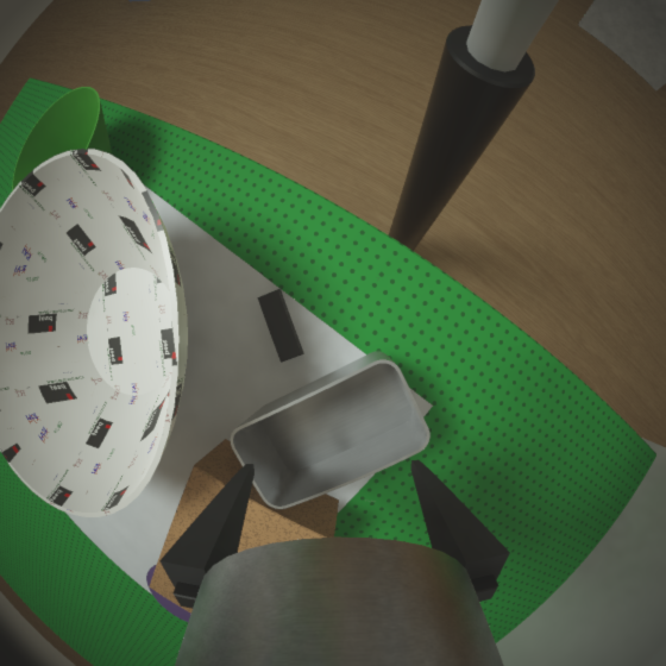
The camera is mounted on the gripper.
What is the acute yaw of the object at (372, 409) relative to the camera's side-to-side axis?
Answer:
27 deg
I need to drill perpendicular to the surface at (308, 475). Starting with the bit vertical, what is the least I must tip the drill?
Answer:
90 deg
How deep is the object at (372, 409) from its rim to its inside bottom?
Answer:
5.6 centimetres
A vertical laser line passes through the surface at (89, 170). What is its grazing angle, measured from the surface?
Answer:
23 deg
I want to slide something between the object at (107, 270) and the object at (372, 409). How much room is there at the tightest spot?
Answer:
3.6 centimetres
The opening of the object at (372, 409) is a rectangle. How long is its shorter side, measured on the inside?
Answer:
5.6 centimetres
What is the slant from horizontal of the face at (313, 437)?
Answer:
0 deg
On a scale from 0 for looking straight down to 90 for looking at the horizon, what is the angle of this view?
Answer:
5 deg
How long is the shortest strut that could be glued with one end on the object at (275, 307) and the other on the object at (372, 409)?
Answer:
2.1 centimetres
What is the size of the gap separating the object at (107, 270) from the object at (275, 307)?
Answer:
5.4 centimetres
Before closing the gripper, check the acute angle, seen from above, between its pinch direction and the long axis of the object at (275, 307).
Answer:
71 deg
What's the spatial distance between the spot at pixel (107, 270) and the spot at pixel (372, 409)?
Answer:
25.1 centimetres
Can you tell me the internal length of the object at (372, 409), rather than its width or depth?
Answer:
10.7 centimetres
